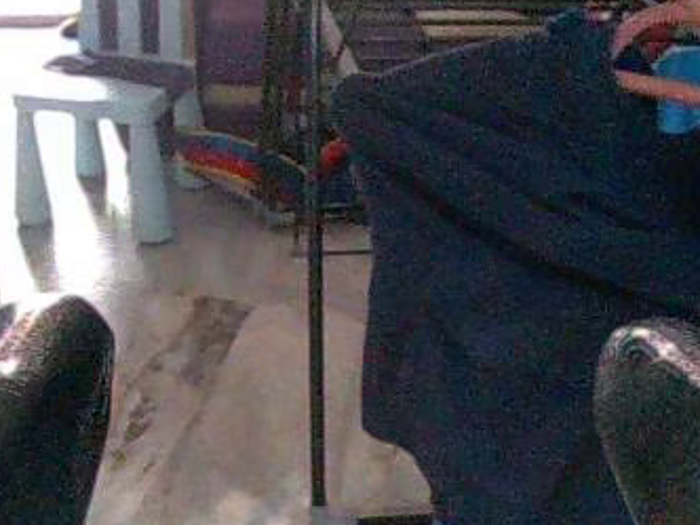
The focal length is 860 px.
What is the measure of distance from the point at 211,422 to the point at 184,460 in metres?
0.080

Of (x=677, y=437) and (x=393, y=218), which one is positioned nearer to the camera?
(x=677, y=437)

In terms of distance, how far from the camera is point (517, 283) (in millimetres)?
492

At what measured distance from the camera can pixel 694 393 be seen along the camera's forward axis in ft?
0.275

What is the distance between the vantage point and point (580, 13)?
42.6 cm

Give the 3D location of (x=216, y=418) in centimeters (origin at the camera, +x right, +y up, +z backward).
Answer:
(-19.2, -22.7, -123.6)

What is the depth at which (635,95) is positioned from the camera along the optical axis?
0.427 m

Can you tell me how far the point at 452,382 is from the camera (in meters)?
0.569

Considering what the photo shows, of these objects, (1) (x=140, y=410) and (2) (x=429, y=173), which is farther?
(1) (x=140, y=410)

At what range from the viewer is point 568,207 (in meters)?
0.449

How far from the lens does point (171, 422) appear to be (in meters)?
1.221

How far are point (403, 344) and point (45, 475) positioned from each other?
1.753ft

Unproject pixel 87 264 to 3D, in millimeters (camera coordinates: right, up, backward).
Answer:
(-472, -6, -1542)

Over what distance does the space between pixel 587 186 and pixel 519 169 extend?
3.9cm

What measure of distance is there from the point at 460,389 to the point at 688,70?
0.236 m

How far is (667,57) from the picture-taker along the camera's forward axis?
437 mm

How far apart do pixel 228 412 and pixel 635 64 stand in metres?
0.935

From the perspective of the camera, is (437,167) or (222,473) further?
(222,473)

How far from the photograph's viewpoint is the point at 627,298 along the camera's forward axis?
0.446 m

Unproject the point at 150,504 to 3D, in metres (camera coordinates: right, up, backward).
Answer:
(-0.256, -0.314, -1.094)

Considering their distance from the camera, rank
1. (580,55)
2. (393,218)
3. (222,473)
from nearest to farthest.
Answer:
(580,55) → (393,218) → (222,473)

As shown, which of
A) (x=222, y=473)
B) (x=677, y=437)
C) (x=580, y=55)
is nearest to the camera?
(x=677, y=437)

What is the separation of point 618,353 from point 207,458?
44.26 inches
